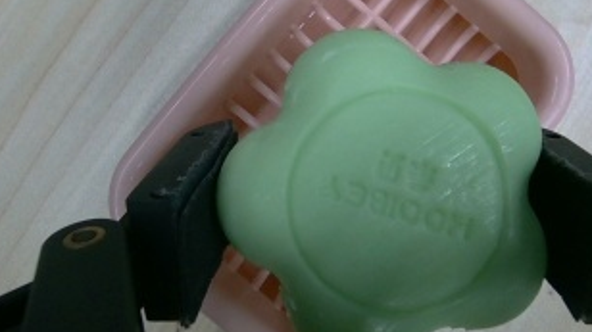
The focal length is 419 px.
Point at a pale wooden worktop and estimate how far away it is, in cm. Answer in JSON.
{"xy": [41, 16], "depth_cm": 14.4}
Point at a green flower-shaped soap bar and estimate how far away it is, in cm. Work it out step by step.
Location: (387, 196)
Edges: (219, 191), (525, 191)
Apparent size = 525 − 219 = 306 px
Real size ≈ 5.7 cm
Depth = focal length × real size ÷ apparent size = 419 × 5.7 ÷ 306 = 7.8 cm
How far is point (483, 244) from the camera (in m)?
0.074
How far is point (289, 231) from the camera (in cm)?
7.4
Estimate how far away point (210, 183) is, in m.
0.079
